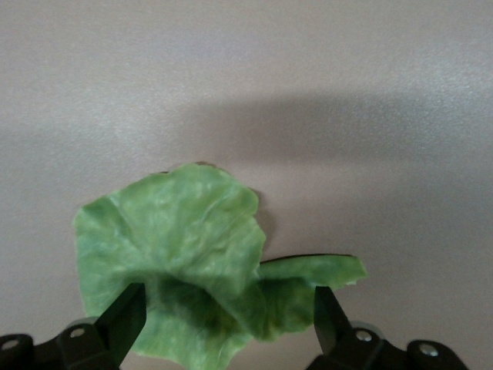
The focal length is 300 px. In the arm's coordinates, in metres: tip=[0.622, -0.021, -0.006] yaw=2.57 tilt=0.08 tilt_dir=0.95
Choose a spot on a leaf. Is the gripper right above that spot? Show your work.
Leaf: pixel (180, 233)
Where the gripper would land: (230, 301)
Gap right in the picture: about -0.022 m
Gap up in the picture: about 0.043 m
Picture right, in the arm's axes = (cos(yaw), sin(yaw)) = (cos(2.57), sin(2.57)) = (-0.841, 0.541)
Picture up, in the arm's axes = (-sin(yaw), cos(yaw)) = (-0.541, -0.841)
Move = gap right * picture right + gap up * picture up = -0.022 * (-0.841, 0.541) + 0.043 * (-0.541, -0.841) = (-0.005, -0.048) m
Goal = tip + move = (0.622, -0.021) + (-0.005, -0.048) = (0.617, -0.069) m
Distance to move = sqrt((-0.005)^2 + (-0.048)^2) = 0.048 m
Lined up (within 0.02 m)? 0.048 >= 0.02, so no
